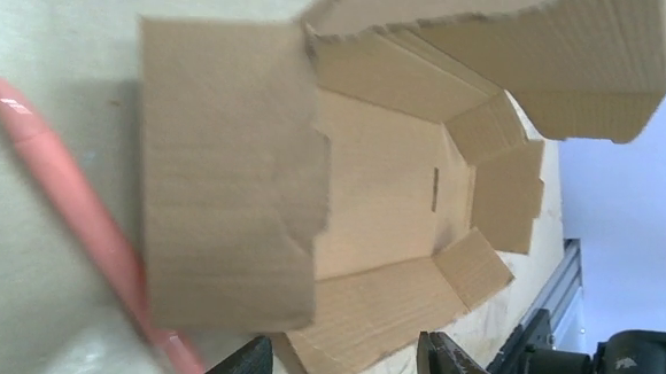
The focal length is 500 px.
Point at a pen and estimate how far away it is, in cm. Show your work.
Location: (37, 142)
Endpoints: (77, 238), (110, 215)
Size in the image = √((110 - 77)² + (238 - 215)²) = 40 px
True size ≈ 1.1 cm
Distance = focal length × true size / size in the image = 500 × 1.1 / 40 = 13.8 cm
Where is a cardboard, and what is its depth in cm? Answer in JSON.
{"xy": [345, 186], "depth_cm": 24.9}
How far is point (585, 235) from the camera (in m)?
0.721
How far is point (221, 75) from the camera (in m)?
0.133
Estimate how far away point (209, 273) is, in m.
0.142
